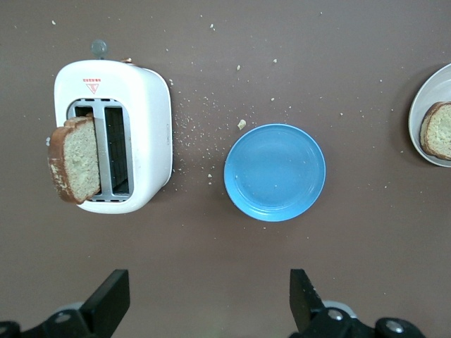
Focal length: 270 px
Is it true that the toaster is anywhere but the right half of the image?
yes
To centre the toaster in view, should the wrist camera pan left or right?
left
